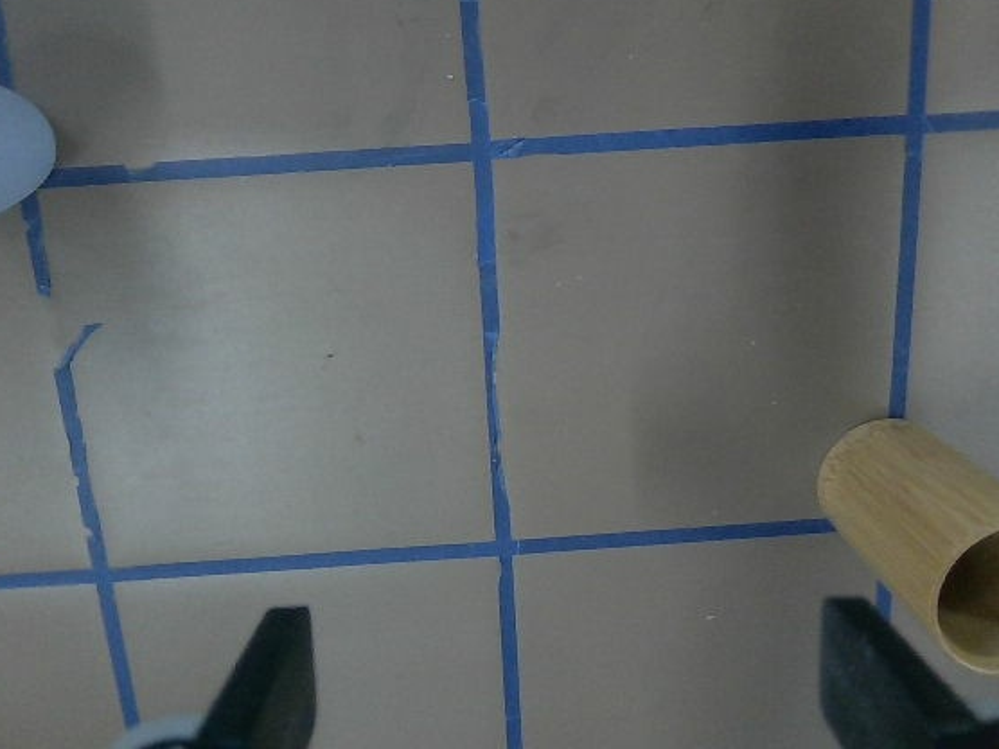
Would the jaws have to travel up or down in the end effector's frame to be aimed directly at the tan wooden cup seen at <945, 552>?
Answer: In the gripper frame, pointing straight at the tan wooden cup seen at <945, 552> requires the gripper to move down.
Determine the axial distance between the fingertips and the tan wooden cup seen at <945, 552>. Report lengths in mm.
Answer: The approach depth from the fingertips to the tan wooden cup seen at <945, 552> is about 217mm.
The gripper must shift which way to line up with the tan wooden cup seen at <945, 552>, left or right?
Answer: Relative to the gripper, the tan wooden cup seen at <945, 552> is on the right.
